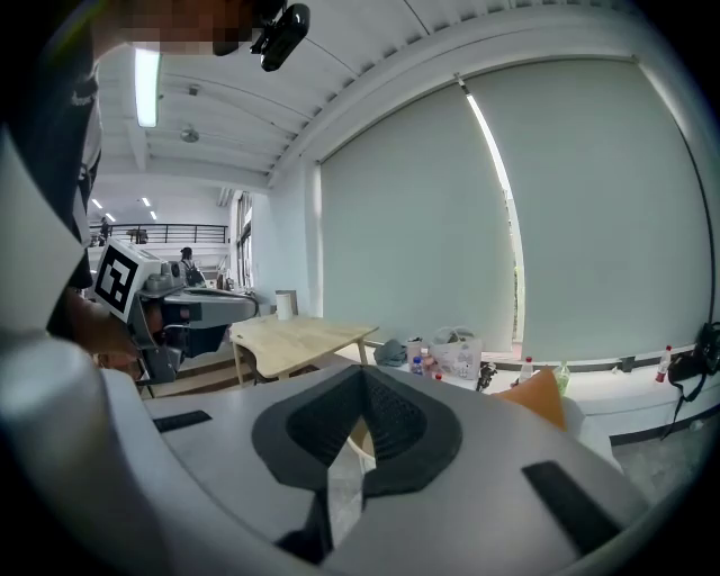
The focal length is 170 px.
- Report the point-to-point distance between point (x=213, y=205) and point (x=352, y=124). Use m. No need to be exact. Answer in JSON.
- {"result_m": 7.6}
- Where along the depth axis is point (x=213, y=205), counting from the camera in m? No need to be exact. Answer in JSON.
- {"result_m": 5.4}
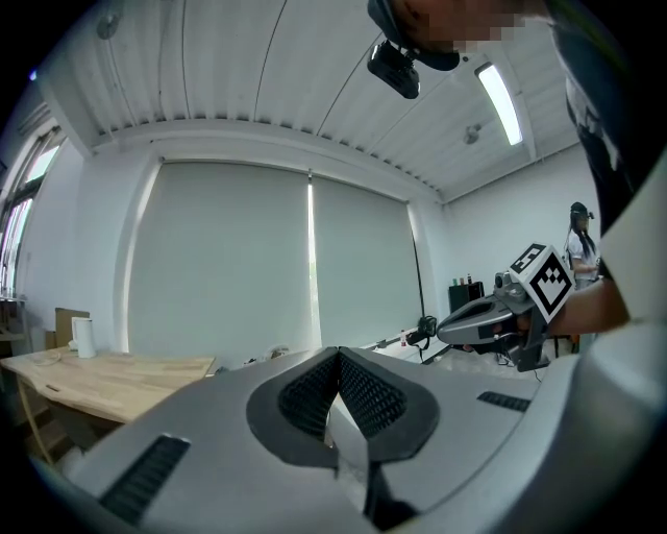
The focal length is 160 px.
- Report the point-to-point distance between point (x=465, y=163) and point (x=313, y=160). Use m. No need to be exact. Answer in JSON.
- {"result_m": 2.3}
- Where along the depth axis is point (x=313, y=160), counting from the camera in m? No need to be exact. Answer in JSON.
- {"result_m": 1.6}
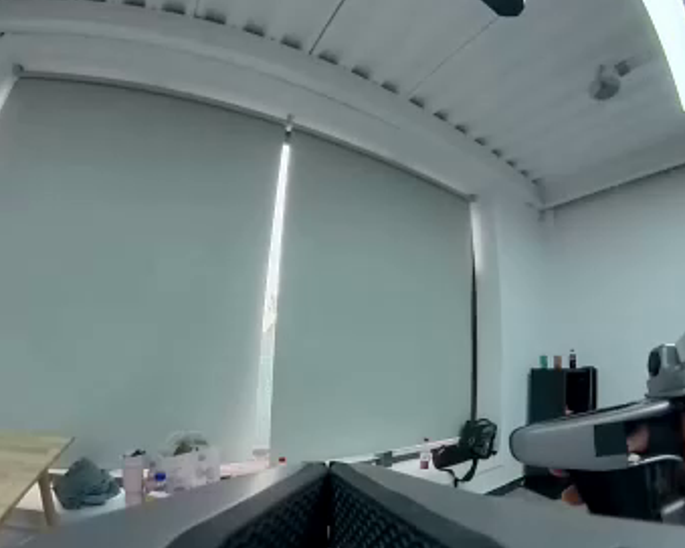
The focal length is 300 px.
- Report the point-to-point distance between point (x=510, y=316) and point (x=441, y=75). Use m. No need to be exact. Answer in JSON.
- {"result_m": 1.9}
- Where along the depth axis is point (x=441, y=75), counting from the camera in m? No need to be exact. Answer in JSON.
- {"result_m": 1.9}
